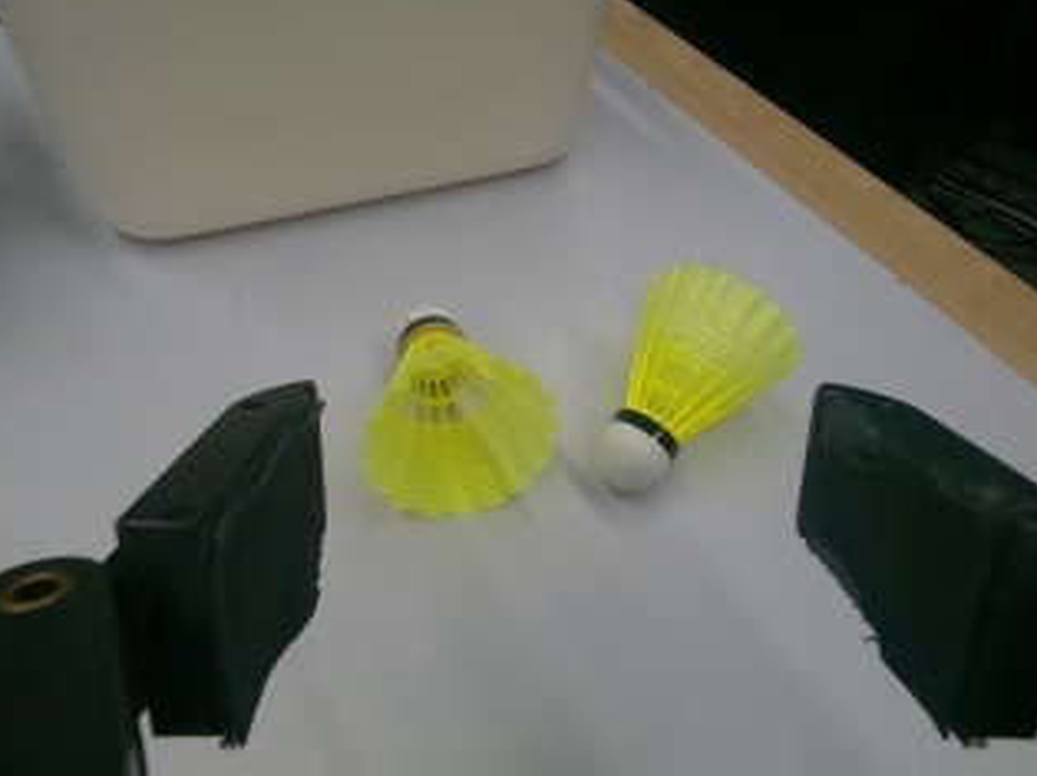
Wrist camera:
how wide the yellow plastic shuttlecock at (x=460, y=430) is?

2.4 inches.

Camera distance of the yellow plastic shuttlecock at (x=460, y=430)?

10.5 inches.

